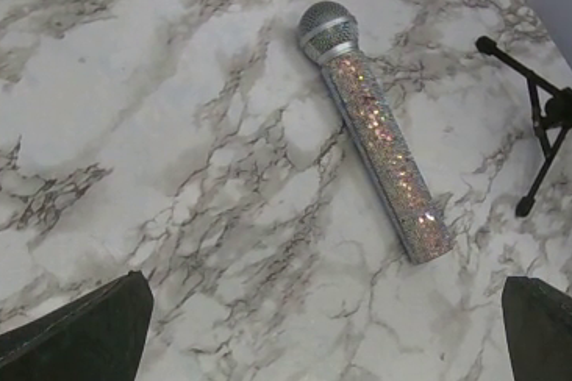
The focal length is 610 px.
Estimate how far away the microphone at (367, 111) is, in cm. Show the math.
Physical size ≈ 23.0 cm
Edge pixels: (314, 5), (439, 255)
Size in pixels = √((439 − 314)² + (255 − 5)²) = 280 px
Depth = focal length × physical size / size in pixels = 610 × 23.0 / 280 = 50.1 cm
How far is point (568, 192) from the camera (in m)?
0.681
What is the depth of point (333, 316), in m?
0.474
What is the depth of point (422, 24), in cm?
62.8
